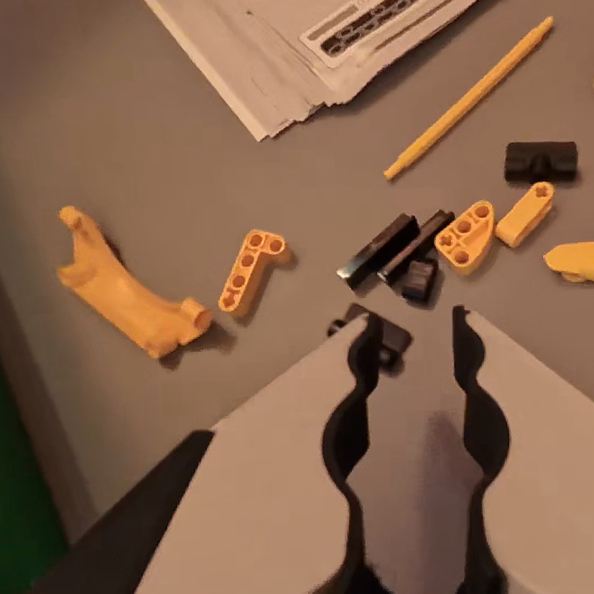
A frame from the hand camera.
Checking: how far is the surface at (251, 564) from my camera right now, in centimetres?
7.2 centimetres
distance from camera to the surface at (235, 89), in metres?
0.254 metres
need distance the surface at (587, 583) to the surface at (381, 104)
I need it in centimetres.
20.0 centimetres
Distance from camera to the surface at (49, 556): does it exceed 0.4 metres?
nope
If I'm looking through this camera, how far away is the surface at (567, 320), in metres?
0.172 metres
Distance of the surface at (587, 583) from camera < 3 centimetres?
nope
